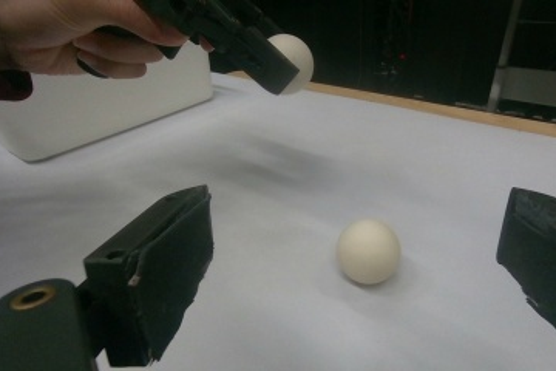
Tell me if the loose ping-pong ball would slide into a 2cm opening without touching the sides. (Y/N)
N

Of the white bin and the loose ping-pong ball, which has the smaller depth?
loose ping-pong ball

